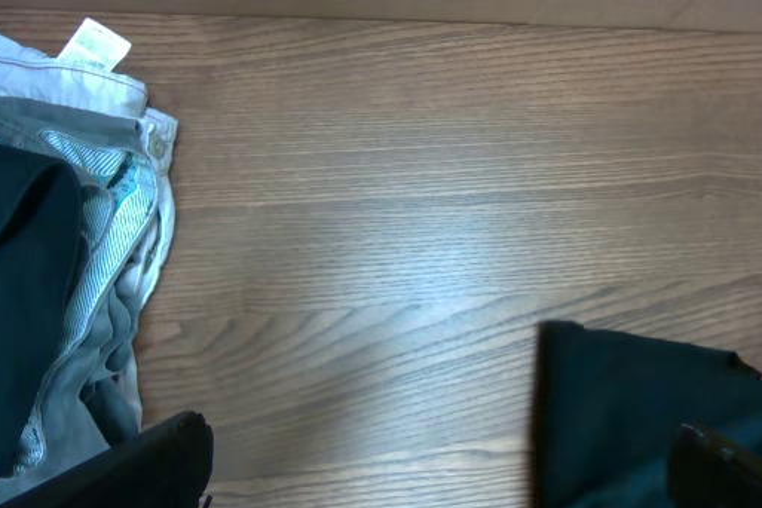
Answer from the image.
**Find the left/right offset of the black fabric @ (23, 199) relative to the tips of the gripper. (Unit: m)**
left: 0.219

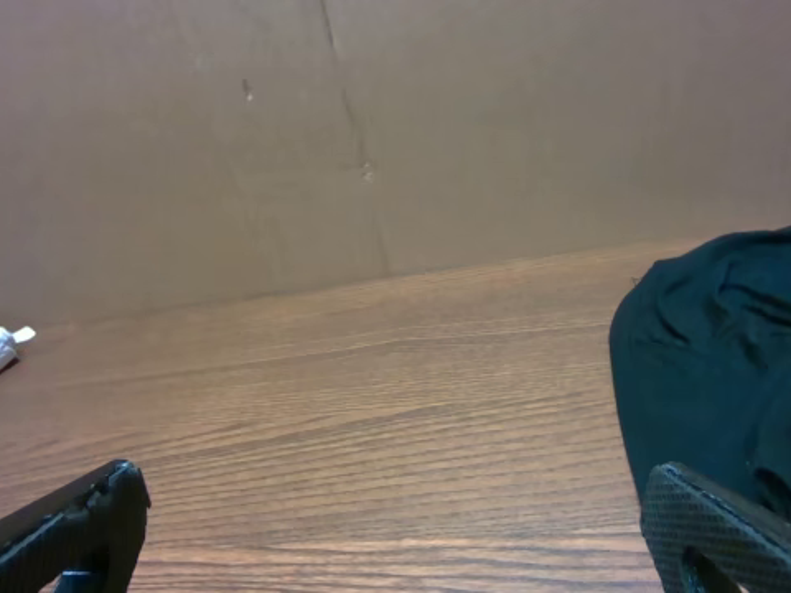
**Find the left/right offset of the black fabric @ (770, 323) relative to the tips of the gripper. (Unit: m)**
right: 0.283

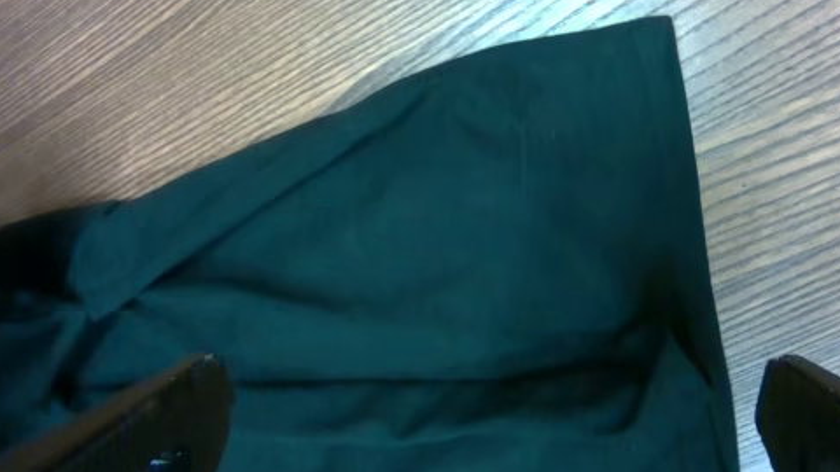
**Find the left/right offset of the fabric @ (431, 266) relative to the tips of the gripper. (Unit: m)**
left: 0.037

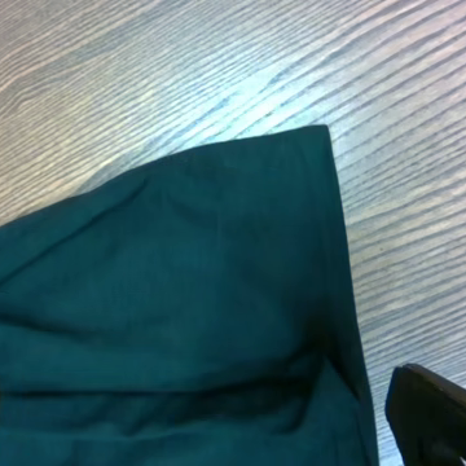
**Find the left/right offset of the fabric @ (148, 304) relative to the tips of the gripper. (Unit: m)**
left: 0.035

